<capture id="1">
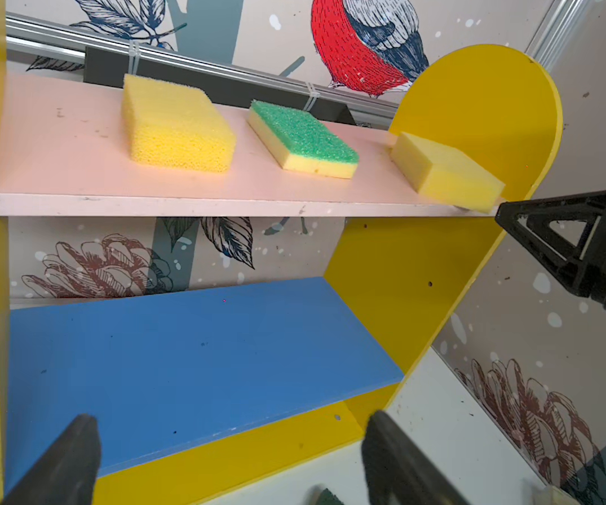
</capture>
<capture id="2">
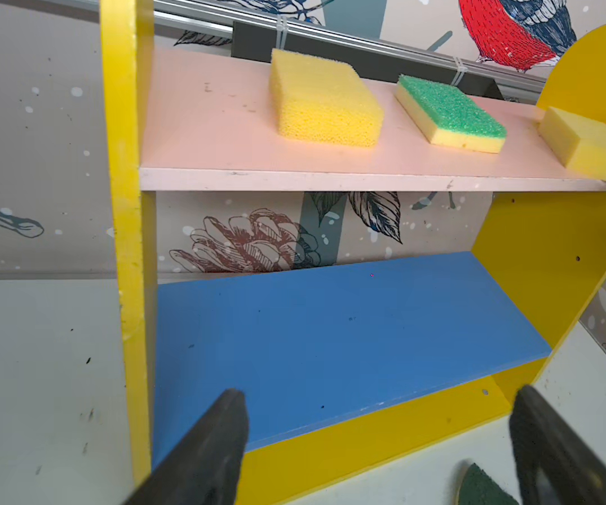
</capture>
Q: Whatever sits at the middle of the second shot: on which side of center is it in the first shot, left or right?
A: left
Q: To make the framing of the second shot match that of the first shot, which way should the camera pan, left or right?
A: right
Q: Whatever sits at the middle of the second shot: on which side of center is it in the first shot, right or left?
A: left
